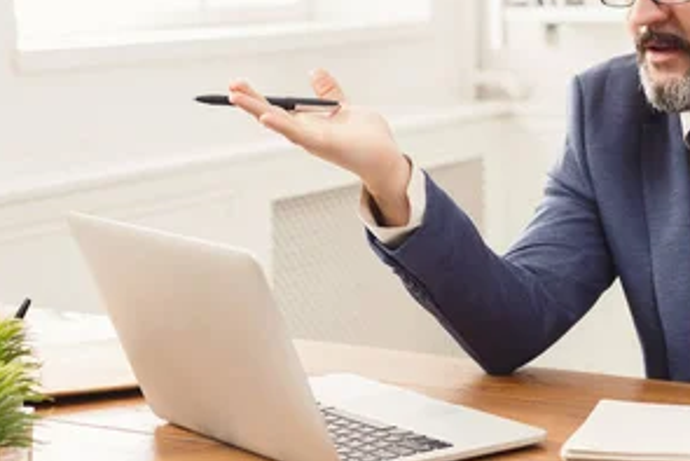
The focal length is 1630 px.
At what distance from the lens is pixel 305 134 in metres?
1.57

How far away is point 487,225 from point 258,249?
35.9 inches

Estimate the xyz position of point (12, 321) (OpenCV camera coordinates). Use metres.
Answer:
(-0.27, 0.07, 1.33)

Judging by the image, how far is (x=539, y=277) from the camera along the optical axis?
1.89 metres

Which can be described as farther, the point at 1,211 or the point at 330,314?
the point at 330,314

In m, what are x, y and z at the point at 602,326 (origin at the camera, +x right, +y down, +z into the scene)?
(0.60, 0.23, 3.81)

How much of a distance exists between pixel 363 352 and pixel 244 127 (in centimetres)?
139

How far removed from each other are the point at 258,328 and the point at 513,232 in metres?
2.57

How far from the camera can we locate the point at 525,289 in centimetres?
181

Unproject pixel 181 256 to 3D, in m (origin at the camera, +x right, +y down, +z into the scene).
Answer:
(-0.14, 0.02, 1.41)

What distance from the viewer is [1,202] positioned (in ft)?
8.23

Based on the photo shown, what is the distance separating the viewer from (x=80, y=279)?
2.69 meters

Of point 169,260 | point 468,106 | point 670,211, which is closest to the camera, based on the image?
point 169,260

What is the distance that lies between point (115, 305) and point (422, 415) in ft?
1.00

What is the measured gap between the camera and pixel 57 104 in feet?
8.92

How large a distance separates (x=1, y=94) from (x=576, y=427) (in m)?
1.40

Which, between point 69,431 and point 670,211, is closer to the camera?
point 69,431

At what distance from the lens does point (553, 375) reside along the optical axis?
1.72m

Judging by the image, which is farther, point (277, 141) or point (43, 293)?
point (277, 141)

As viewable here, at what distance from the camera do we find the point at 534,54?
3819 millimetres

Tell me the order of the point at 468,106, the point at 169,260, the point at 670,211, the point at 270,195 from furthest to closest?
the point at 468,106 → the point at 270,195 → the point at 670,211 → the point at 169,260

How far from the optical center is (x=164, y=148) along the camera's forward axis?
117 inches

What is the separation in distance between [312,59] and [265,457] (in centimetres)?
198
